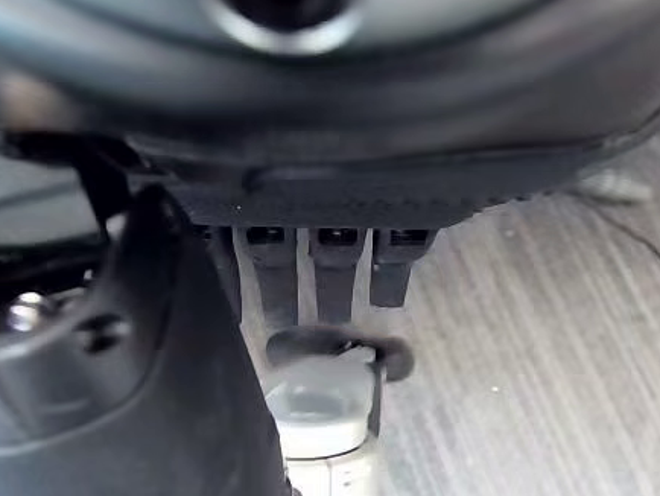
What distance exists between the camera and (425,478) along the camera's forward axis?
23.19 inches

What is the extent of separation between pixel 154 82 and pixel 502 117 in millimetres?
43

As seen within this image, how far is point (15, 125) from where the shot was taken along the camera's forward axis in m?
0.046

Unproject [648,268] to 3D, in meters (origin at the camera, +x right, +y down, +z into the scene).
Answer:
(0.434, 0.028, 0.617)

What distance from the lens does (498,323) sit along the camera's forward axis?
0.616 metres

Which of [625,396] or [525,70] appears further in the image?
[625,396]

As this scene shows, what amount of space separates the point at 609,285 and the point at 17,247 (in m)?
0.703

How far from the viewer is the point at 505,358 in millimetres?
609

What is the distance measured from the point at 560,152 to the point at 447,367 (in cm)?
58.6

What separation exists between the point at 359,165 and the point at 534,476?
2.158 feet

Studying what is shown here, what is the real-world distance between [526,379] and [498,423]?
70 millimetres

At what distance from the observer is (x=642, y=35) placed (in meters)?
0.056

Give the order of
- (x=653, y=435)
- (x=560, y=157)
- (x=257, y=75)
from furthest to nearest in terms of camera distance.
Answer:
(x=653, y=435) > (x=560, y=157) > (x=257, y=75)

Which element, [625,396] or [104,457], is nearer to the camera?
[104,457]

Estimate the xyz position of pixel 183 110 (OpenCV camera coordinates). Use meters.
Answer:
(-0.014, -0.013, 0.046)

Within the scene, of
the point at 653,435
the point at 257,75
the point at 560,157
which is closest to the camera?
the point at 257,75

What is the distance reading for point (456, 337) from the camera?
61.7cm

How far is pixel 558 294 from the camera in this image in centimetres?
61.8

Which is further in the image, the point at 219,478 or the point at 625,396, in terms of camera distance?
the point at 625,396

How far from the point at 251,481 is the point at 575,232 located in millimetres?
653

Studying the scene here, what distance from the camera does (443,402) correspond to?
604 millimetres

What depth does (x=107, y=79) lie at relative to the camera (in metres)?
0.042

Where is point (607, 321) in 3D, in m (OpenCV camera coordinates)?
(0.375, 0.100, 0.610)
